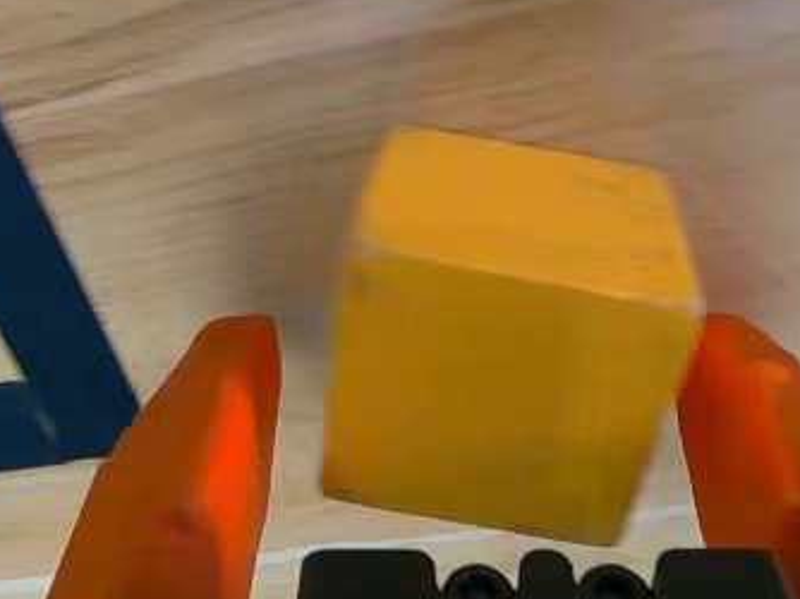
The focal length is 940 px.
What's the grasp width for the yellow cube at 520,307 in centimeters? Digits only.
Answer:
4.2
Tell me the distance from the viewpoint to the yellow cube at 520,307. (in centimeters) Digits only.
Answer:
10.8
